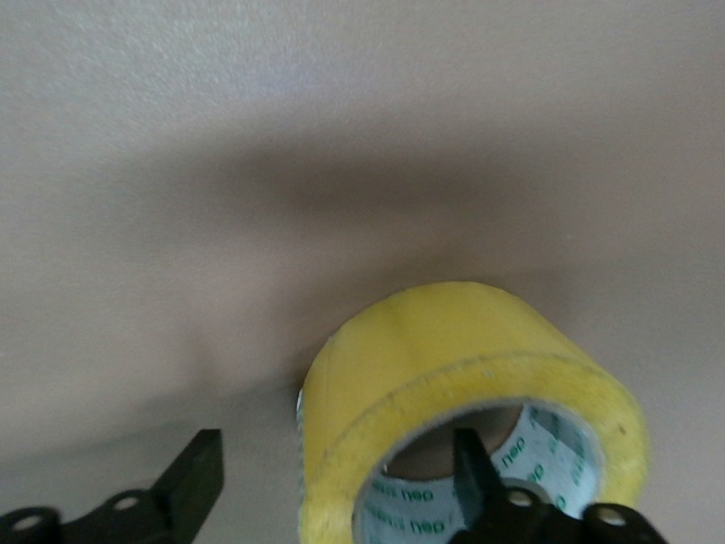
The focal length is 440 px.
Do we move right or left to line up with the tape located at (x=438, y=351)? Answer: right
